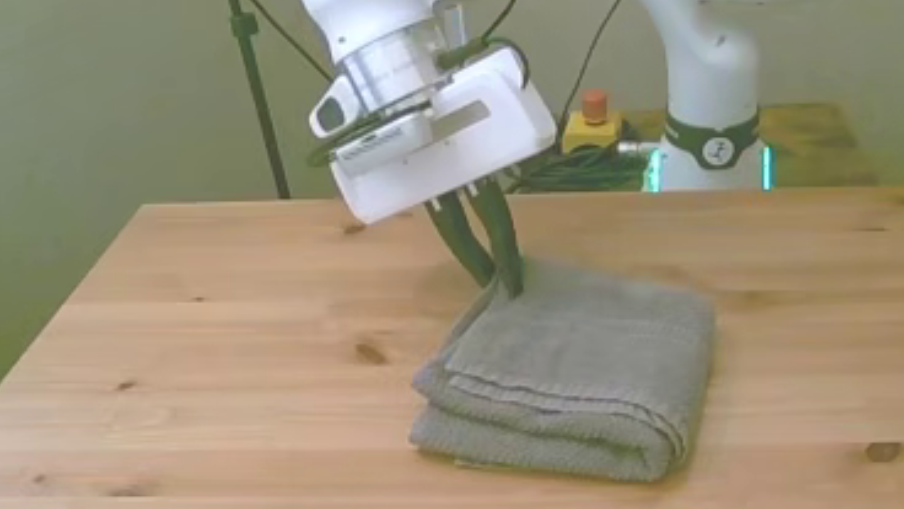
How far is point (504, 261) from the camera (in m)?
0.782
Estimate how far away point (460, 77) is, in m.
0.724
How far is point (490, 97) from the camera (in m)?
0.718
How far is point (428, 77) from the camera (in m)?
0.732
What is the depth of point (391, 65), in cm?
72.2
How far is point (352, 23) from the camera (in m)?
0.719
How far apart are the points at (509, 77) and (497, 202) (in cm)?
10.5
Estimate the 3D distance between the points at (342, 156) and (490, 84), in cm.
15.9
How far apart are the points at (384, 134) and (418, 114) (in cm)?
4.6
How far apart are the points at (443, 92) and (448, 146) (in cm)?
4.3
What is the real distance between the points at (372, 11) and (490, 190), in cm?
16.0
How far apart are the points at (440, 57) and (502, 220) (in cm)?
13.4
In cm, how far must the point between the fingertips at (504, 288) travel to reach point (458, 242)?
5.5
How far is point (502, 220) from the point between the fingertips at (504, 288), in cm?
6.3
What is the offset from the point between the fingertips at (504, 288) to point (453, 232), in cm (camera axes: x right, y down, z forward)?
-4.1, -4.6, -1.4
